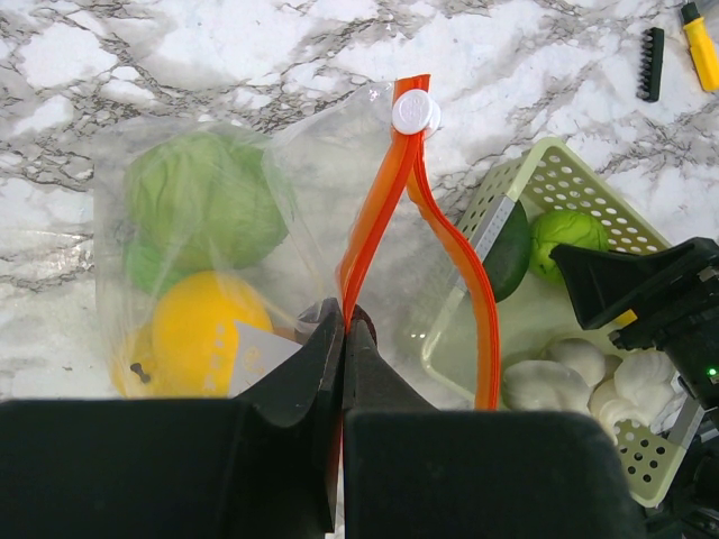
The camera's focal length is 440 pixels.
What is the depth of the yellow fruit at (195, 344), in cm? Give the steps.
Actual span ≈ 6.9 cm
Edge pixels: (168, 383), (240, 280)
Apparent span = √((240 - 168)² + (383 - 280)²) = 126 px
Depth = focal length × actual span / apparent span = 440 × 6.9 / 126 = 24.1 cm
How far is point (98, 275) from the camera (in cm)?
31.6
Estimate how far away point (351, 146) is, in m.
0.370
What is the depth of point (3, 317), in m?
0.299
